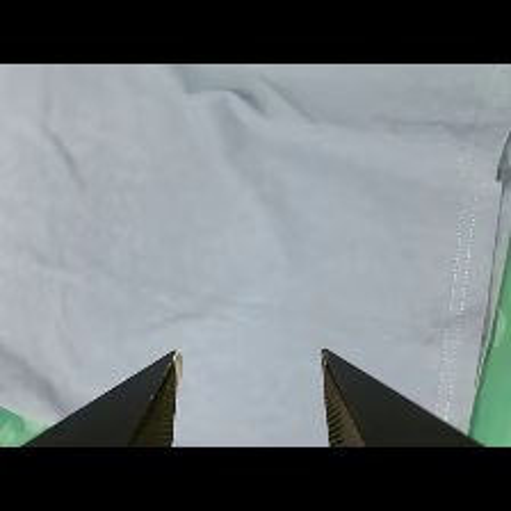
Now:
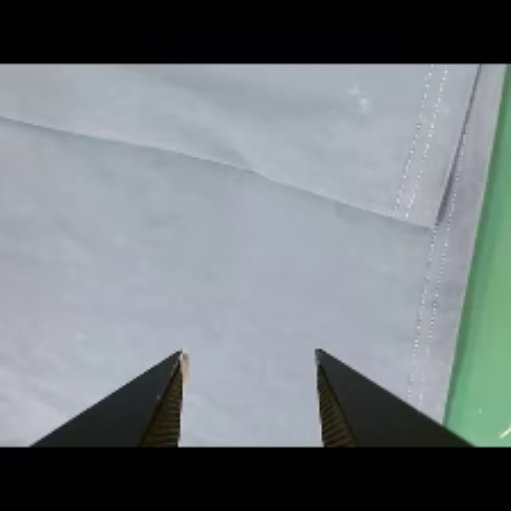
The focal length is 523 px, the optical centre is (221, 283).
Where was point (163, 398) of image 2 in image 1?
on the gripper
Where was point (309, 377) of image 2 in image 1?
hidden
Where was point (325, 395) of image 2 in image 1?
on the gripper
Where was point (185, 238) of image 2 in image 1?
[283, 282]
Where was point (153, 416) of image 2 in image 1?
on the gripper
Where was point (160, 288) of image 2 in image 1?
[253, 325]
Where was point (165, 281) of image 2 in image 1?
[258, 319]
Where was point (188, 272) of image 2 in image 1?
[281, 313]
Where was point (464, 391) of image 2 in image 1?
out of view
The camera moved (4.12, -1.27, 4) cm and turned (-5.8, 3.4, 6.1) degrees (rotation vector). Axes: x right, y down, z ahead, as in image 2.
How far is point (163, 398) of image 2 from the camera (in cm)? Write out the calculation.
Same point in image 1: it moves with the camera, so can't triangulate
Estimated depth ≈ 13.4 cm
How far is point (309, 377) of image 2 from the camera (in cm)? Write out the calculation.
Same point in image 1: hidden, so can't triangulate
Estimated depth ≈ 32.4 cm
